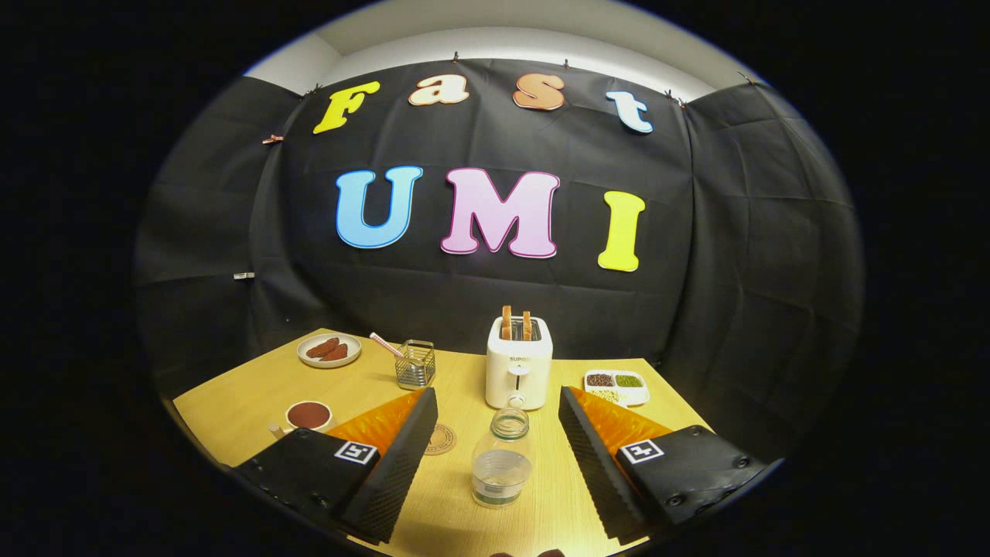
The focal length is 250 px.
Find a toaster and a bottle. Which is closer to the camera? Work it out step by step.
Toaster: pixel (517, 358), depth ≈ 42.5 cm
Bottle: pixel (503, 451), depth ≈ 18.4 cm
Comparison: 18.4 < 42.5
Answer: bottle
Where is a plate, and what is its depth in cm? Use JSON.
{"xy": [318, 339], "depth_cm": 62.8}
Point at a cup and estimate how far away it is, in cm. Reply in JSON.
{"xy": [307, 415], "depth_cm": 24.2}
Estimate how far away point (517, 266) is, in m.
0.766
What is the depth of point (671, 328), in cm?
81.6
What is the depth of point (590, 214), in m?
0.746
